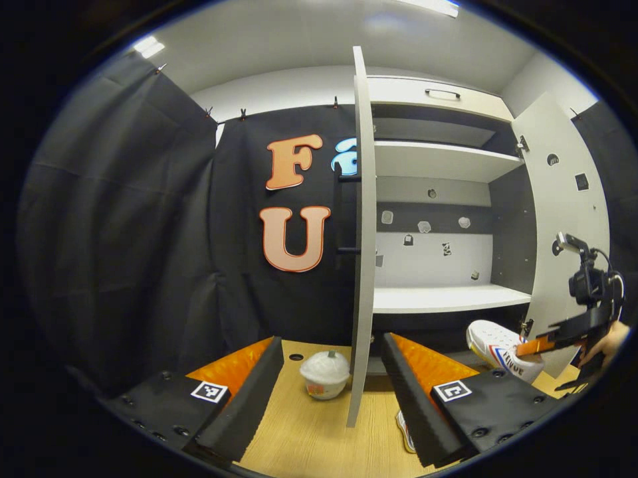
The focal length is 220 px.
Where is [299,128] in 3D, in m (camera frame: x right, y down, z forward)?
(-0.112, -0.654, 0.967)

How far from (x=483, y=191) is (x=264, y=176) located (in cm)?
98.9

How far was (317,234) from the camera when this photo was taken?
0.900 m

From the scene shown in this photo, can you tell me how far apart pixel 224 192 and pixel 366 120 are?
93.6 cm

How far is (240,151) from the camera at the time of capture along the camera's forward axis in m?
1.010

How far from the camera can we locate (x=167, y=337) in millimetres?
600

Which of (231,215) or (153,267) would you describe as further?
(231,215)

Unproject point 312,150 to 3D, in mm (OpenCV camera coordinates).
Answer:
(-39, -485, 941)

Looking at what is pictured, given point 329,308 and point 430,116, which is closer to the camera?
point 430,116

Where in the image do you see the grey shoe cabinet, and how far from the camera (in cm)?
(445,299), 47.5 cm

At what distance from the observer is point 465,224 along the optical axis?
669 millimetres

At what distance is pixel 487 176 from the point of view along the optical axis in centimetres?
58.5

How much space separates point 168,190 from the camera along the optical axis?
69.0 centimetres

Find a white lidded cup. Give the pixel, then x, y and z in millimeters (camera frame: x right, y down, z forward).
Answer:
(325, 375), at (8, 367, 407)

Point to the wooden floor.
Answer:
[314, 439]

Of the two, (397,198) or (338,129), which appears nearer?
(397,198)

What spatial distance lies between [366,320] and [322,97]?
4.330 feet

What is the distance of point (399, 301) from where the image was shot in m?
0.486

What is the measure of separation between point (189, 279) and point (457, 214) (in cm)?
114.8

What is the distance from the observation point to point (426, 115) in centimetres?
51.6
